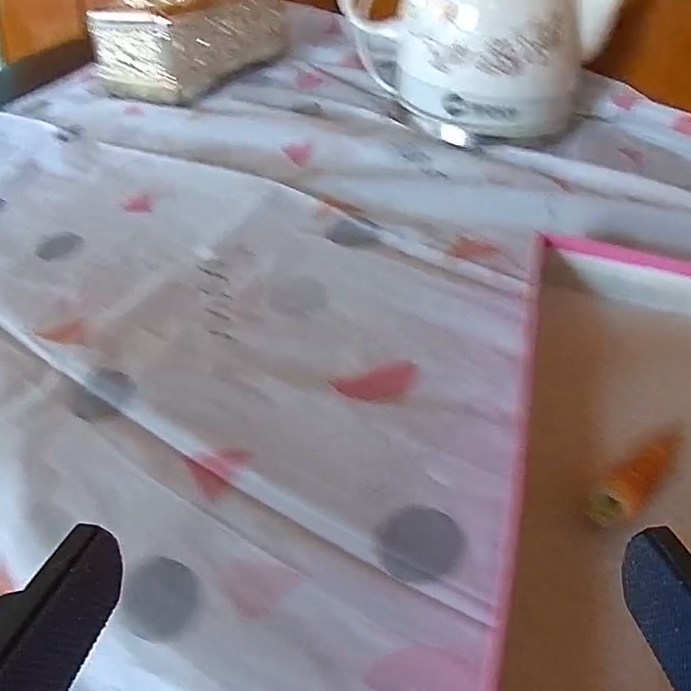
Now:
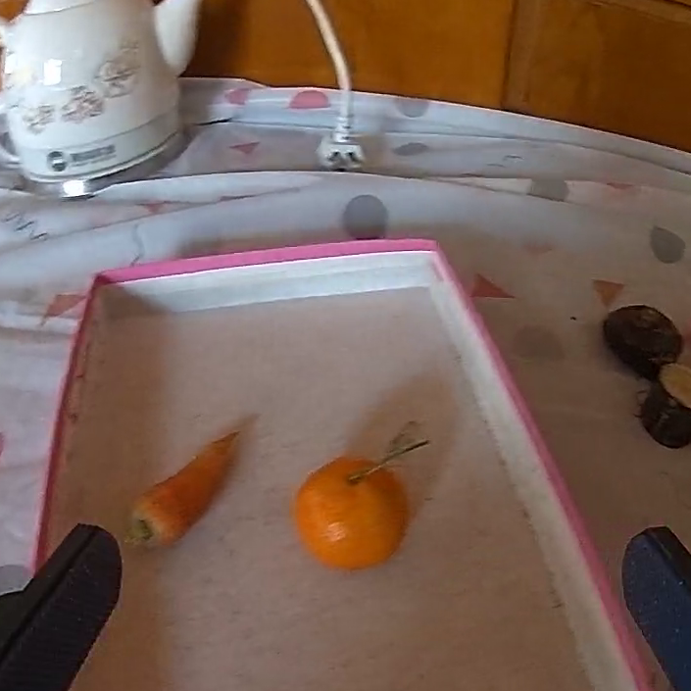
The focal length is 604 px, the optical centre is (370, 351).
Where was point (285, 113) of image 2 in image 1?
[667, 132]
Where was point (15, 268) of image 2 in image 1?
[407, 196]
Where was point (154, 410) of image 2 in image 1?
[589, 388]
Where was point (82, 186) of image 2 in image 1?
[464, 138]
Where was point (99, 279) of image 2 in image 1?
[543, 240]
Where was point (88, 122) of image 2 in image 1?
[501, 78]
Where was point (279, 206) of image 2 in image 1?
[689, 224]
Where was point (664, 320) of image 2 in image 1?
out of view
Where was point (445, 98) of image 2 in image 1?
out of view
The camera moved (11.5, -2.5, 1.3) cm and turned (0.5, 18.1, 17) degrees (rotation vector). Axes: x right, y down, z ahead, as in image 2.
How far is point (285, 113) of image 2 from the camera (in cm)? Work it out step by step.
Match in image 1: (667, 132)
Lens distortion: too large to triangulate
Depth by eye ≈ 50.0 cm
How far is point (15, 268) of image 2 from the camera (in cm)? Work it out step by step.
Match in image 1: (407, 196)
Lens distortion: too large to triangulate
Depth by eye ≈ 34.3 cm
